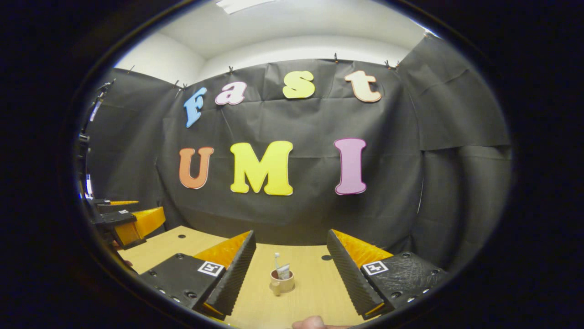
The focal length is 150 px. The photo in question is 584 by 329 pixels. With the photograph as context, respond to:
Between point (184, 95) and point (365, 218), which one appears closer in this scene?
point (365, 218)

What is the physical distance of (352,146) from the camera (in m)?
0.687

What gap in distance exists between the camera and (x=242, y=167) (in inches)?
30.44

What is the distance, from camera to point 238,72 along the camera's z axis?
846mm

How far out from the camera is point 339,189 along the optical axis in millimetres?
687

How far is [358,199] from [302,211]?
296mm

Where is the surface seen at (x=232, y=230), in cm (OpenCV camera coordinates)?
(-34.7, 40.4, 73.1)

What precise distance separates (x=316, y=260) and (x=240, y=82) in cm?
133.5

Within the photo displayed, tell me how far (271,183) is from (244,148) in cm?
26.6

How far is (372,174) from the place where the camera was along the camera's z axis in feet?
2.189

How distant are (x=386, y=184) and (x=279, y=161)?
22.86 inches

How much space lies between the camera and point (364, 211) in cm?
67.2

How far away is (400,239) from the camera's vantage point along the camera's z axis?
0.612 m

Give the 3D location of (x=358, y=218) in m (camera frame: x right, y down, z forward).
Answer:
(0.346, 0.297, 0.679)

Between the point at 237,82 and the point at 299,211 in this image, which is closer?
the point at 299,211

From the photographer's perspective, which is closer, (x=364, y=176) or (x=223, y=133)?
(x=364, y=176)

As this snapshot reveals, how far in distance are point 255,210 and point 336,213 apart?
0.430 meters

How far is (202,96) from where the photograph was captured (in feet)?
2.813

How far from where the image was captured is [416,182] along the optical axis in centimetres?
60.8

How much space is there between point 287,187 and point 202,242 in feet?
1.995

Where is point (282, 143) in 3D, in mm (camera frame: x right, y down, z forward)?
(-56, -151, 758)
